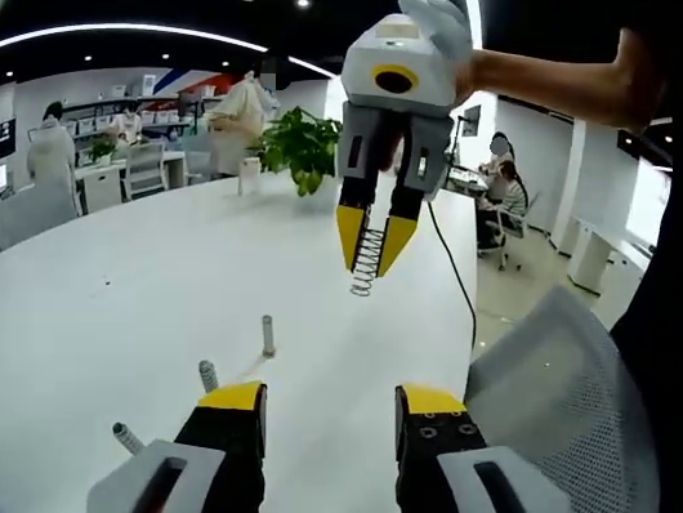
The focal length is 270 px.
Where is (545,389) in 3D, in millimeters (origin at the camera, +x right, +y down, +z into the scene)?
(224, 143, 207)

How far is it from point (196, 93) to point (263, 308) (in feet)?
14.05

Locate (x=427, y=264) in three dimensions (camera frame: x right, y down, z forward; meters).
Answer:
(0.198, 0.019, 0.607)

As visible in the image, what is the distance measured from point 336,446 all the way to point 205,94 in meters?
6.24

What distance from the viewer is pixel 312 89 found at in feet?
18.19

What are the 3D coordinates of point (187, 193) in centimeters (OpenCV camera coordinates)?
(-62.9, -26.0, 96.8)

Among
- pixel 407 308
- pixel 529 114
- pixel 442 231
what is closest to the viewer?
pixel 407 308

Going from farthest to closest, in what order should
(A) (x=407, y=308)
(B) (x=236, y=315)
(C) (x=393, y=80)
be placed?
(A) (x=407, y=308) > (B) (x=236, y=315) > (C) (x=393, y=80)

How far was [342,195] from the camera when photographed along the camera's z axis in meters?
0.19

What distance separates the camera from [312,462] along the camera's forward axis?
0.635ft

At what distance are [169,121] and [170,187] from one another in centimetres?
267.7

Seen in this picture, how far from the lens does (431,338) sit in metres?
0.37

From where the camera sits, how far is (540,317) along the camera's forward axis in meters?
0.26

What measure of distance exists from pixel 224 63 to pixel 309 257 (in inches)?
255.22

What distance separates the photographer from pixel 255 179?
96.3 centimetres

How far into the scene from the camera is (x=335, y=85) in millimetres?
5340

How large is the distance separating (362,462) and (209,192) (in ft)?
3.54

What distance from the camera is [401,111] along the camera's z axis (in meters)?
0.18

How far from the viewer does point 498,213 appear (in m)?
2.47

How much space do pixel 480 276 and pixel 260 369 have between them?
254.2cm

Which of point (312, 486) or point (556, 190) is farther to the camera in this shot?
point (556, 190)

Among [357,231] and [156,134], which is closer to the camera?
[357,231]

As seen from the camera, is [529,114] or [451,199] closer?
[451,199]
